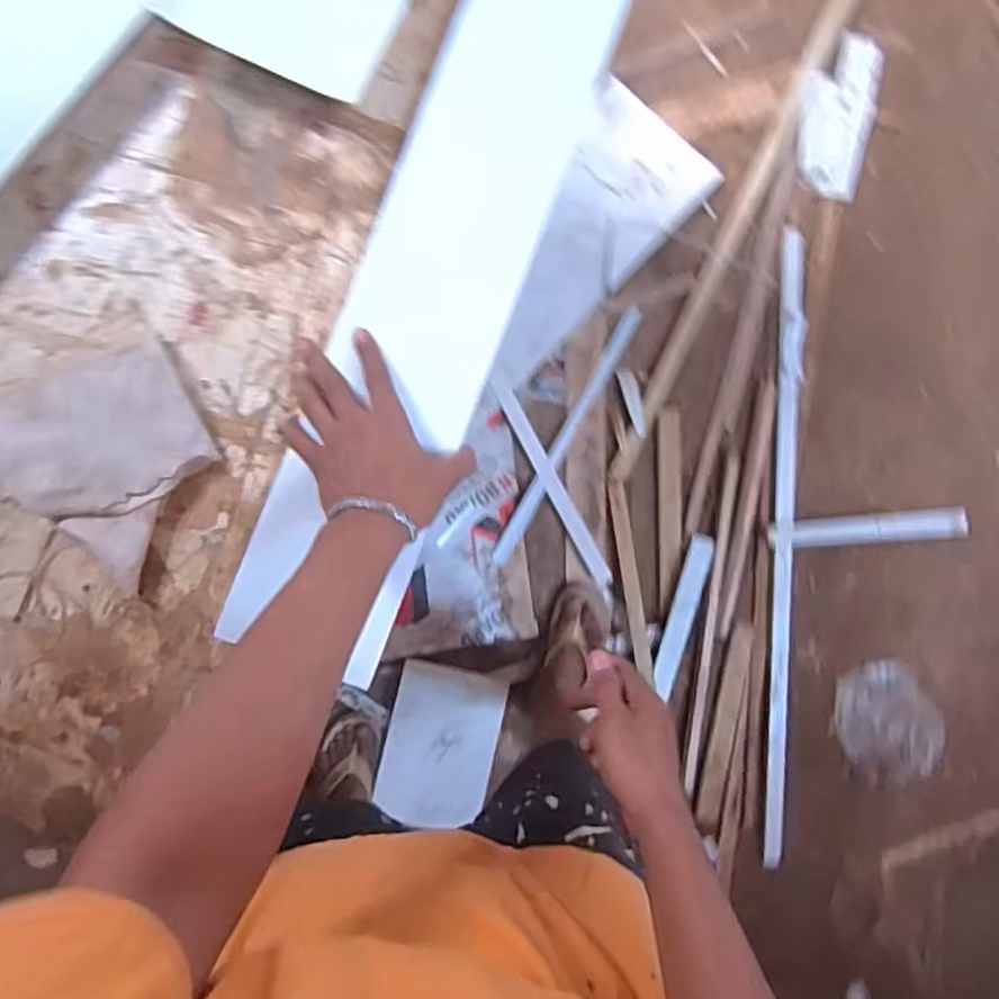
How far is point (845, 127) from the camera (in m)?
1.439
